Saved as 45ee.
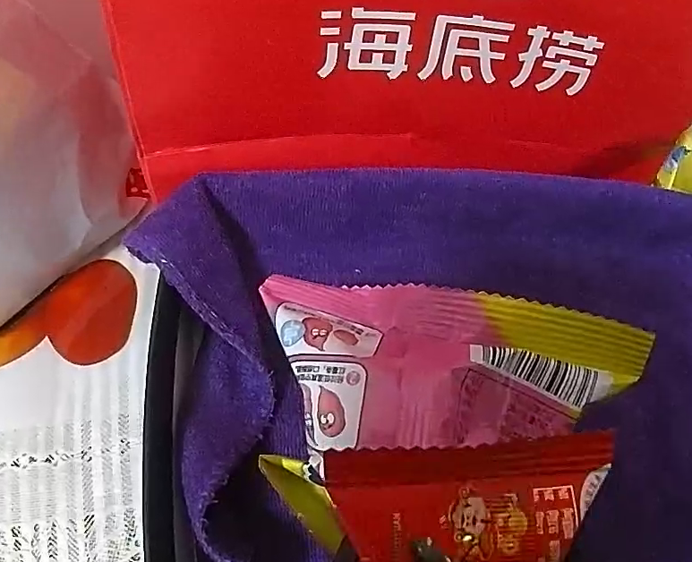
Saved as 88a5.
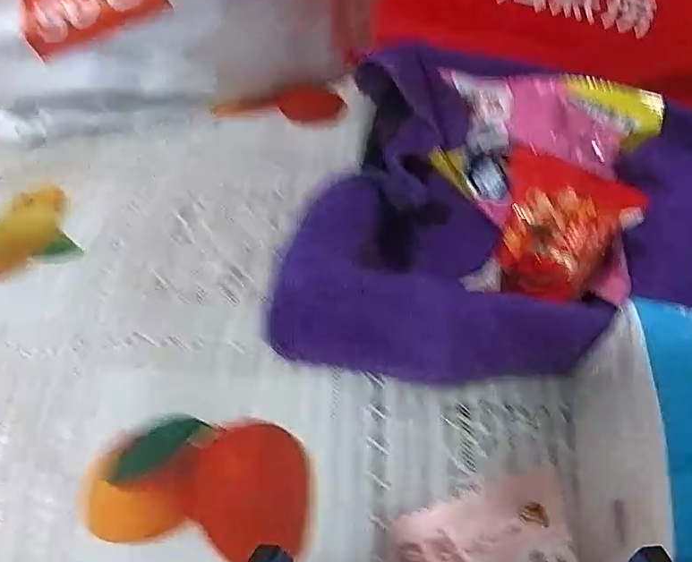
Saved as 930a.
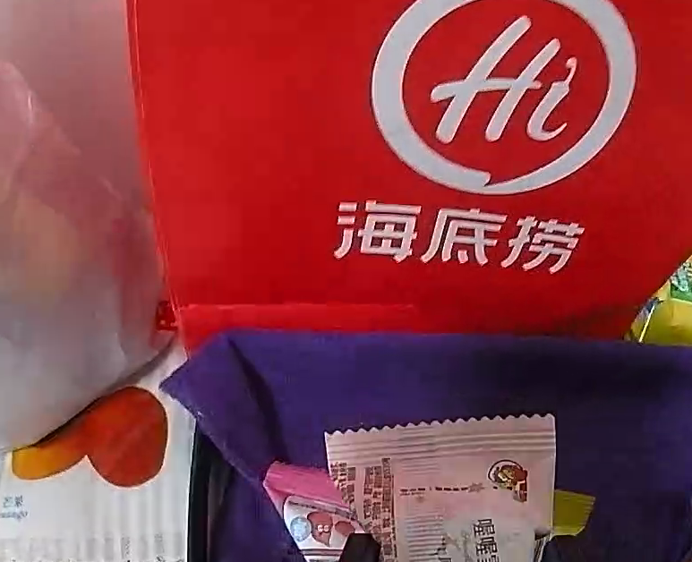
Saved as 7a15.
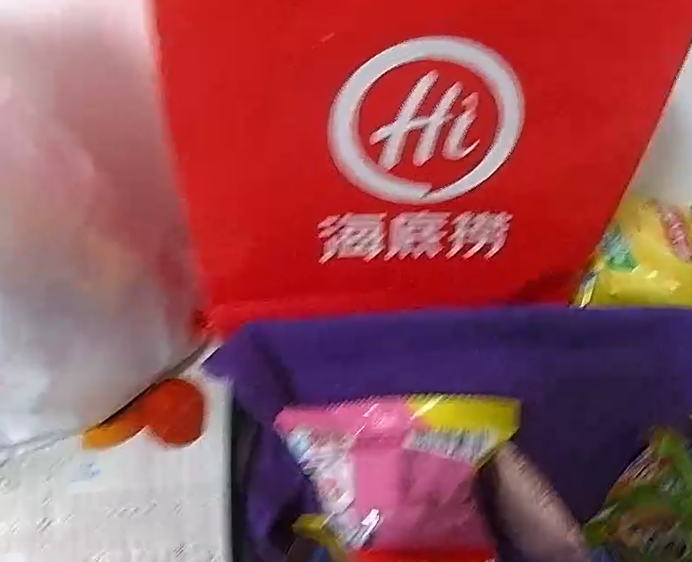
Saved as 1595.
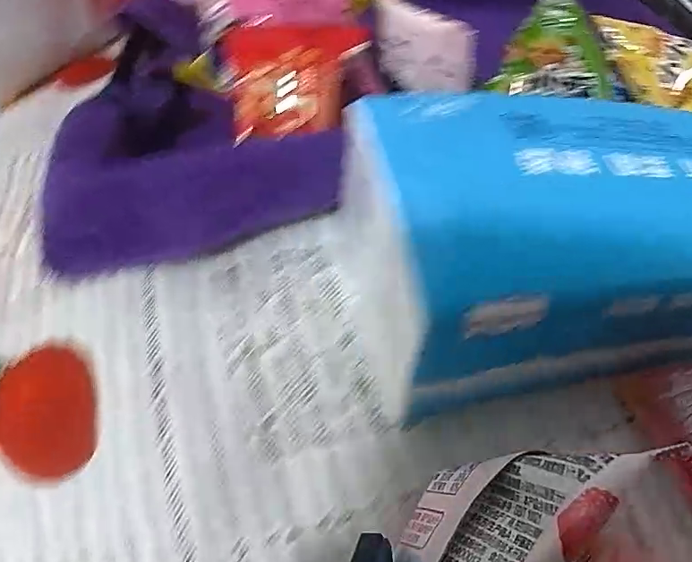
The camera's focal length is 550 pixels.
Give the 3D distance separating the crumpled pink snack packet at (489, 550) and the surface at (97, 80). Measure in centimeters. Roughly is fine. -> 33 centimetres
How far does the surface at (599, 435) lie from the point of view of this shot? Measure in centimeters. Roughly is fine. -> 15 centimetres
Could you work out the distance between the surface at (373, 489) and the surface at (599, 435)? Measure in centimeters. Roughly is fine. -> 7 centimetres
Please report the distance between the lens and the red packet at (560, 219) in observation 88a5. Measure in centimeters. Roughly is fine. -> 20 centimetres
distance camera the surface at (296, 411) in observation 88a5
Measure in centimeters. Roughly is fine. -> 19 centimetres
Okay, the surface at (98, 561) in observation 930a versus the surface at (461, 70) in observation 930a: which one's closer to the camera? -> the surface at (461, 70) in observation 930a
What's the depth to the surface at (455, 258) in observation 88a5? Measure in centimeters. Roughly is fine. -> 24 centimetres
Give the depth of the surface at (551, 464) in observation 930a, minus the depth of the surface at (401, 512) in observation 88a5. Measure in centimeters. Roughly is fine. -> -5 centimetres
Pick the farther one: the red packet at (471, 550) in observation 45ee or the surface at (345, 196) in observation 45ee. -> the surface at (345, 196) in observation 45ee
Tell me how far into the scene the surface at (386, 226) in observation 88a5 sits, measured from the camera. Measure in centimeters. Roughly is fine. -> 22 centimetres
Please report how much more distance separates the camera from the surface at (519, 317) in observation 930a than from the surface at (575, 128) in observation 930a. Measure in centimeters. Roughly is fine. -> 7 centimetres
